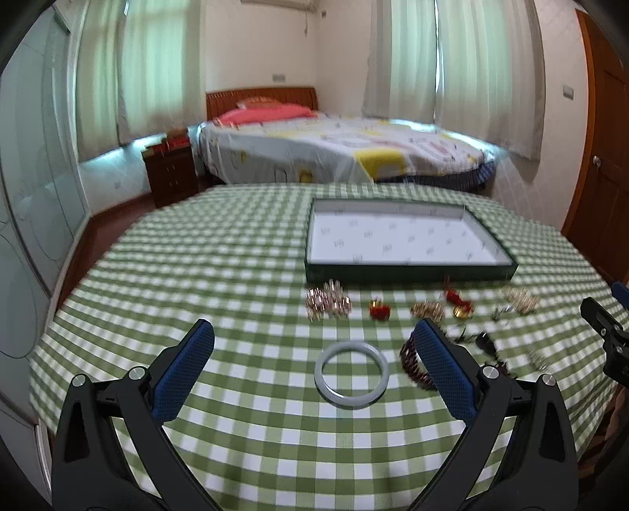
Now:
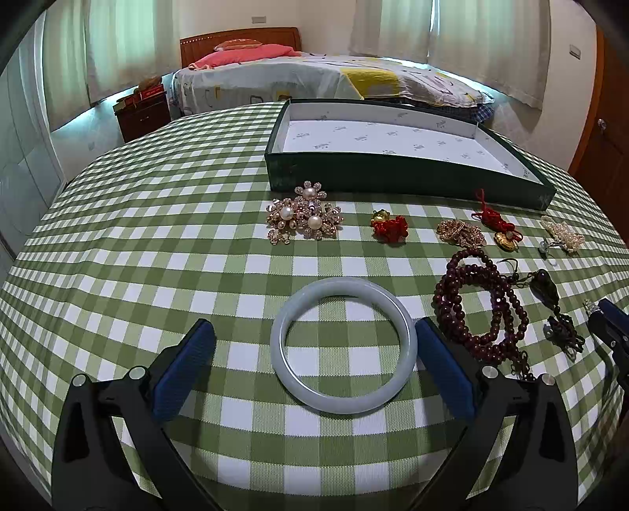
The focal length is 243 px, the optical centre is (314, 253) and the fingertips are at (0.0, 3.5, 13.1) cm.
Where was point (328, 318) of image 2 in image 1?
[341, 361]
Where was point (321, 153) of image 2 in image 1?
[340, 264]
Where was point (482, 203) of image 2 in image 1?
[448, 286]
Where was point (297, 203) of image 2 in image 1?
[324, 294]
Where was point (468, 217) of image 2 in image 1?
[435, 298]
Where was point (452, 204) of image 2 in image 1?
[427, 288]
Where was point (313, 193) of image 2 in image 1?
[334, 288]
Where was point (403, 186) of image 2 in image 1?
[392, 280]
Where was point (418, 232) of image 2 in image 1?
[398, 312]
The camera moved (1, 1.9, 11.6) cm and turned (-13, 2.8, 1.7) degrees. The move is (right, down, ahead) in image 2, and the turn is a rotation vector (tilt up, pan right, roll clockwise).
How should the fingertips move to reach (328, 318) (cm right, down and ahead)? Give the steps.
Same point in image 1: (341, 361)
Lens distortion: too large to triangulate
Estimated depth ≈ 12.1 cm
Right of the camera = (x - centre x) * depth / focal length = (328 - 314) * 12.1 / 243 = 0.7 cm
Down from the camera = (y - centre y) * depth / focal length = (318 - 253) * 12.1 / 243 = 3.2 cm
Offset = (right, down, depth) - fingertips = (0.7, 3.2, 12.1) - (0.0, 3.5, 13.1) = (0.7, -0.3, -1.0) cm
Between the fingers? yes
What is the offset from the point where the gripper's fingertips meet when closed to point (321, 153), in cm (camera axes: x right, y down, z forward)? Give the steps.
Same point in image 1: (340, 264)
Lens distortion: too large to triangulate
Estimated depth ≈ 16.6 cm
Right of the camera ≈ 0.5 cm
Down from the camera ≈ -7.3 cm
Offset = (right, down, depth) - fingertips = (0.5, -7.3, 16.6) - (0.0, 3.5, 13.1) = (0.5, -10.8, 3.5) cm
Between the fingers? no
